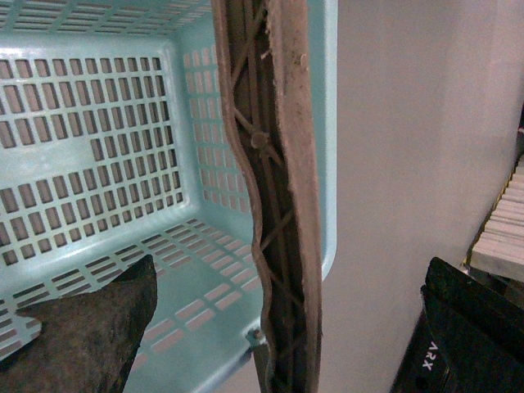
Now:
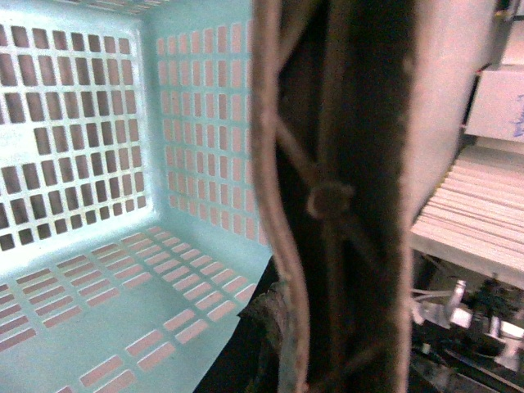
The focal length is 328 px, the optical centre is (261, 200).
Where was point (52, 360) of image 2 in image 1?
out of view
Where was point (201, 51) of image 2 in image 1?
hidden
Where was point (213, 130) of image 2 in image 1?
hidden
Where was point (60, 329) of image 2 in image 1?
out of view
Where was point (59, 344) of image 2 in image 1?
out of view
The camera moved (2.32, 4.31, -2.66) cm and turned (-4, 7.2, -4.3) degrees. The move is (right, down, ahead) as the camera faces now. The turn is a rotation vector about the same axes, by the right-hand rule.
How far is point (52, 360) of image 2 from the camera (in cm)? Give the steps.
Same point in image 1: out of view, so can't triangulate
Estimated depth ≈ 21.0 cm
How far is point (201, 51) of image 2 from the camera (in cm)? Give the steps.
Same point in image 1: hidden, so can't triangulate
Estimated depth ≈ 26.0 cm
